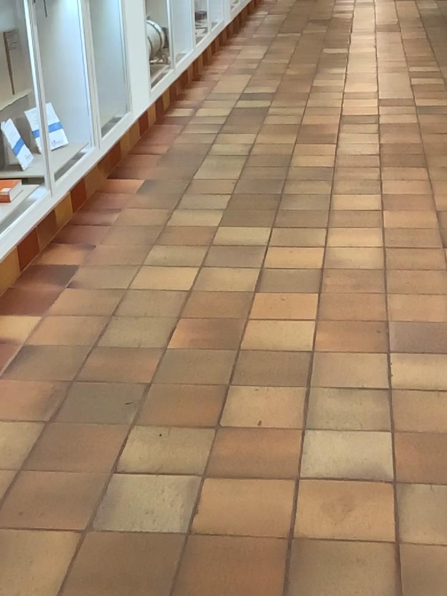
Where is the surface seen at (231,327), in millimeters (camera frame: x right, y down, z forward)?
(27, 103, 3429)

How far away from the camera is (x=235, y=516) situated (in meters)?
2.42

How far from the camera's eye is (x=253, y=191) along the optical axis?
4803 millimetres

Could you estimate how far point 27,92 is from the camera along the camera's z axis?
16.1ft

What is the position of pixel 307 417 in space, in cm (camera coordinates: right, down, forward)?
(25, 35, 284)

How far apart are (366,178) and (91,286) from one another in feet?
5.86

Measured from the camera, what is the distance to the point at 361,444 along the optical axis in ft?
8.84

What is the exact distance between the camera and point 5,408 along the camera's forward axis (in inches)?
117

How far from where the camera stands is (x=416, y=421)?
2.79 meters

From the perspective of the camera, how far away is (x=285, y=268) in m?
3.91

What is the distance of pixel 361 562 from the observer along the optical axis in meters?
2.24

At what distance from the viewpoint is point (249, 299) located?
3640mm

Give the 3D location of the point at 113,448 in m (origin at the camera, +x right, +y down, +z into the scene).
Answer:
(-0.31, 0.42, 2.73)
